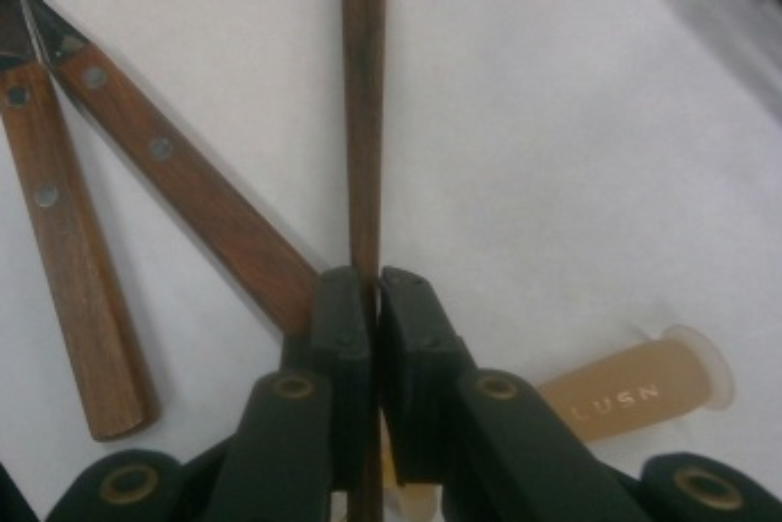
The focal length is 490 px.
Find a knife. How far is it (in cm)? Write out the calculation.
Position in the image: (85, 289)
Edges: (33, 222), (91, 206)
Size in pixels = sqrt((91 - 33)**2 + (222 - 206)**2) = 60 px
Physical size ~ 1.4 cm
Distance from the camera = focal length * physical size / size in pixels = 490 * 1.4 / 60 = 11.4 cm
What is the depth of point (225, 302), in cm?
12.8
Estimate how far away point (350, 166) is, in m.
0.133
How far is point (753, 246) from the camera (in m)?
0.132
